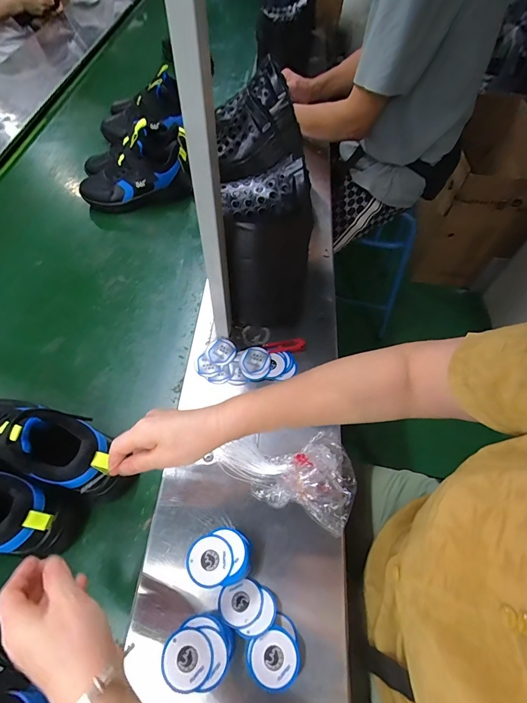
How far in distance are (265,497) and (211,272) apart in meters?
0.297

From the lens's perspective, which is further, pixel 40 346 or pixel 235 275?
pixel 40 346

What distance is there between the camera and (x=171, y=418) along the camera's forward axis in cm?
34.7

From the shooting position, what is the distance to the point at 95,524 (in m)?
0.442

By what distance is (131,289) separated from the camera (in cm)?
66.8

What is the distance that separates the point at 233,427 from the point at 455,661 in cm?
23.4

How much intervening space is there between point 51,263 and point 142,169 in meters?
0.277

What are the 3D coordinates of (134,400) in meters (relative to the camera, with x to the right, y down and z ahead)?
(-0.202, 0.078, 0.541)

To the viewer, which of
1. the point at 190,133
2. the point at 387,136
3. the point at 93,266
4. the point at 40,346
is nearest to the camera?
the point at 190,133

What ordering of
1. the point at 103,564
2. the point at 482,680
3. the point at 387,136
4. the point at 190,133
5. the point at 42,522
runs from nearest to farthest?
1. the point at 482,680
2. the point at 190,133
3. the point at 42,522
4. the point at 103,564
5. the point at 387,136

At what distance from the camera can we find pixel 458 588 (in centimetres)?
26.4

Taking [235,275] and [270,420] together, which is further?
[235,275]

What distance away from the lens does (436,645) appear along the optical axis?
0.245 meters

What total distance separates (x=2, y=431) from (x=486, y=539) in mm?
510

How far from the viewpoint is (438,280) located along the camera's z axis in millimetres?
1691

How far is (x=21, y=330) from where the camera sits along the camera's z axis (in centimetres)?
61.5

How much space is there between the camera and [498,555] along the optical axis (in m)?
0.248

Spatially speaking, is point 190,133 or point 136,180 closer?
point 190,133

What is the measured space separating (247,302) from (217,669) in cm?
45.8

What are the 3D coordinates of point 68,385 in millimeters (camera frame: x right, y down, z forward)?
(-321, 56, 565)

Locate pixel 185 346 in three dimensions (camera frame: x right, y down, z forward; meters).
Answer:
(-0.135, -0.009, 0.598)

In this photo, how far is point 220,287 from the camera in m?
0.485

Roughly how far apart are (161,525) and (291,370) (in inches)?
11.06
